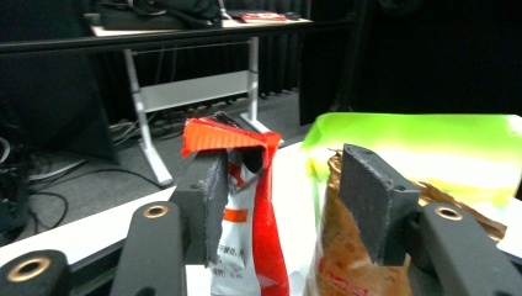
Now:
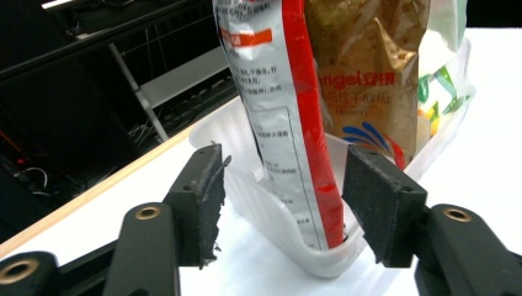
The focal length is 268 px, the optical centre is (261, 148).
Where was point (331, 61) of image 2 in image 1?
[341, 262]
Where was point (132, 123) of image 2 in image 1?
[120, 118]
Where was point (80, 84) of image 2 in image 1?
[80, 72]
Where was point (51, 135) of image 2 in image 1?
[30, 108]
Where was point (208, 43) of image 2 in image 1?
[222, 66]
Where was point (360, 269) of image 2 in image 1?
out of view
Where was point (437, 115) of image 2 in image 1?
out of view
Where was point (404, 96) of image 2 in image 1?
out of view
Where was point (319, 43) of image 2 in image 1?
[333, 241]
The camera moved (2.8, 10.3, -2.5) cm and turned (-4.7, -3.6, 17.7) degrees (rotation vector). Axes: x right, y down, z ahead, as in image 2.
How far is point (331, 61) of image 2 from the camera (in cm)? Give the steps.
Same point in image 1: (341, 262)
Lens distortion: small
Without the rotation = (341, 262) rotated by (4.7, 3.6, -17.7) degrees = (385, 208)
Disparity in y = 208 - 61 = 147 px
Pixels from centre = 208 - 148 = 60 px
Depth = (focal length * move down - pixels from centre * move ahead) / disparity = (268 * 10.3 - 60 * (-2.5)) / 147 = (2760.4 - (-150)) / 147 = 2910.4 / 147 = 19.8 cm
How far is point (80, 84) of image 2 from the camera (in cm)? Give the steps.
Same point in image 1: (80, 72)
Lens distortion: small
Without the rotation = (80, 72) rotated by (4.7, 3.6, -17.7) degrees = (83, 107)
Disparity in y = 107 - 84 = 23 px
Pixels from centre = 107 - 148 = -41 px
Depth = (focal length * move down - pixels from centre * move ahead) / disparity = (268 * 10.3 - (-41) * (-2.5)) / 23 = (2760.4 - 102.5) / 23 = 2657.9 / 23 = 115.6 cm
